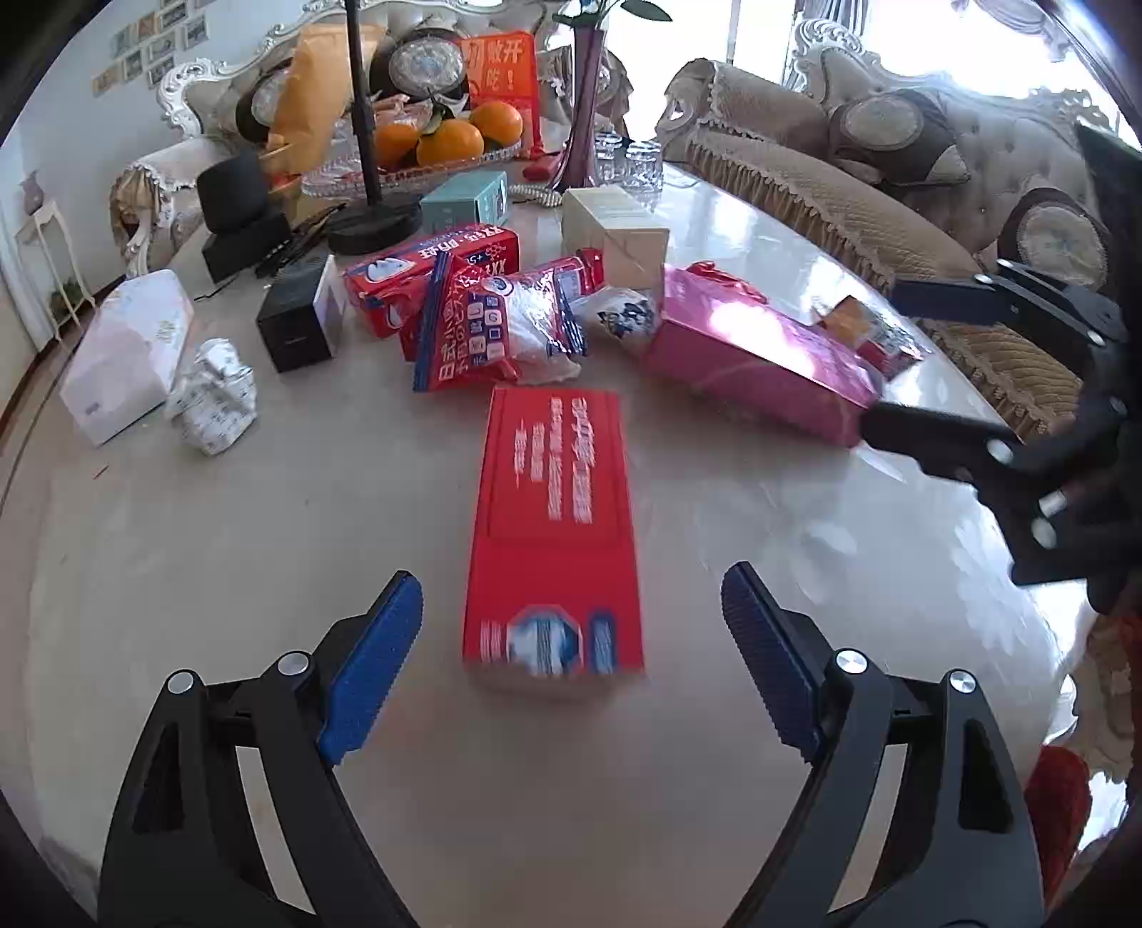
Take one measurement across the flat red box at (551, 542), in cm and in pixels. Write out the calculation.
Actual span ≈ 4.7 cm
Opposite edges: (471, 542), (635, 542)
Span in the image = 635 − 471 = 164 px
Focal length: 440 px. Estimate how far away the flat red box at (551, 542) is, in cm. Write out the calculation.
Distance from the camera = focal length × actual span ÷ span in the image = 440 × 4.7 ÷ 164 = 12.6 cm
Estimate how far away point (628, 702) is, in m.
0.127
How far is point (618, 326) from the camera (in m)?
0.220
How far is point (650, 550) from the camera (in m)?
0.162
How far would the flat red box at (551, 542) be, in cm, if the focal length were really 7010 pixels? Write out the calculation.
Distance from the camera = focal length × actual span ÷ span in the image = 7010 × 4.7 ÷ 164 = 200.9 cm
